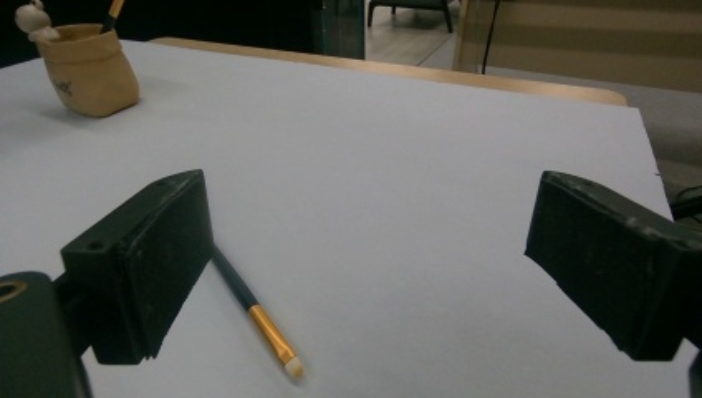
Q: What would you say the width of the holder at x=88, y=67 is (metres)?
A: 0.074m
Q: How long is the holder at x=88, y=67 at its longest point (metres)?
A: 0.104m
Q: Give me the depth of the holder at x=88, y=67. Answer in metres.
A: 0.351m
